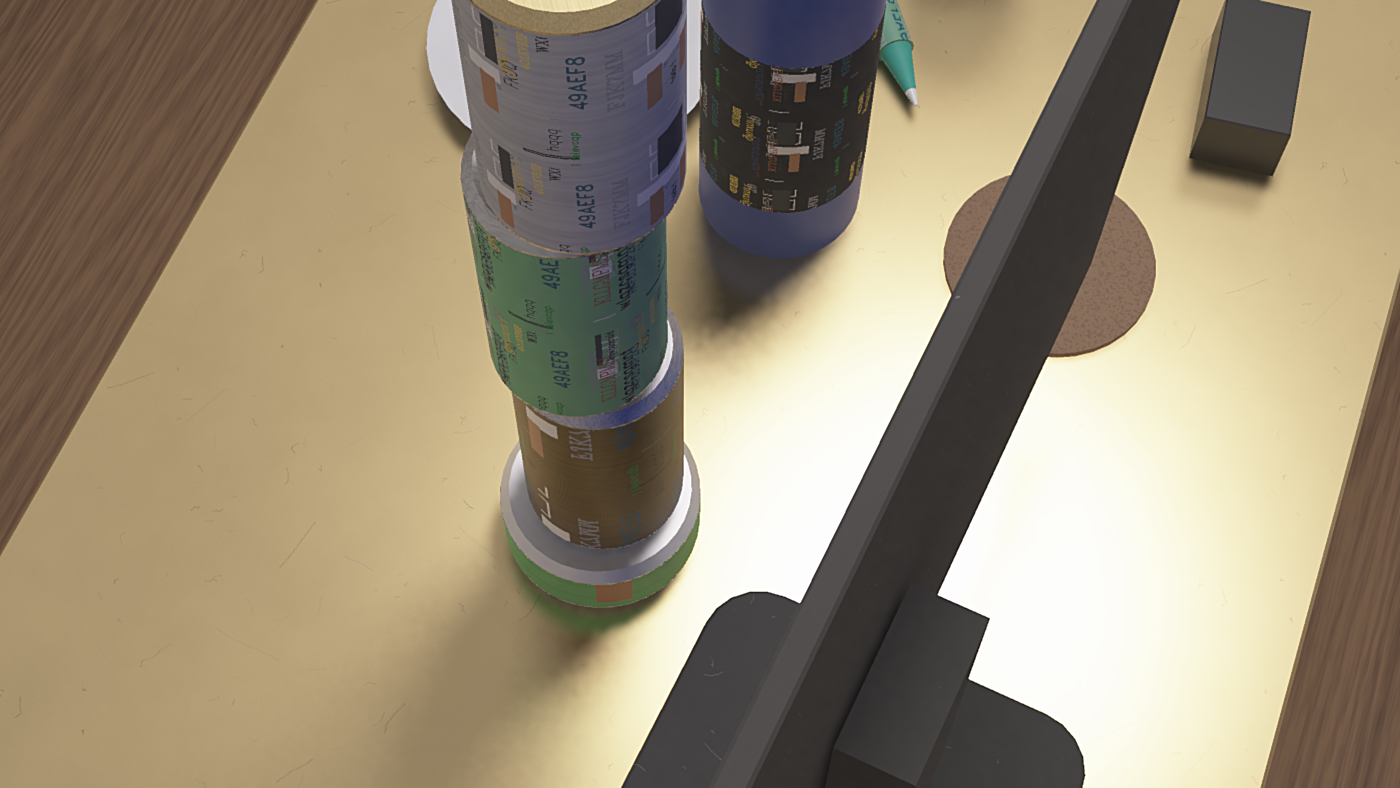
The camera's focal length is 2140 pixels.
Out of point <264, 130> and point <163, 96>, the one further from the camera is point <163, 96>.
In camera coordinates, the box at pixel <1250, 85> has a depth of 39.2 inches.
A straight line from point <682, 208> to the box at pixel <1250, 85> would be 10.7 inches long.
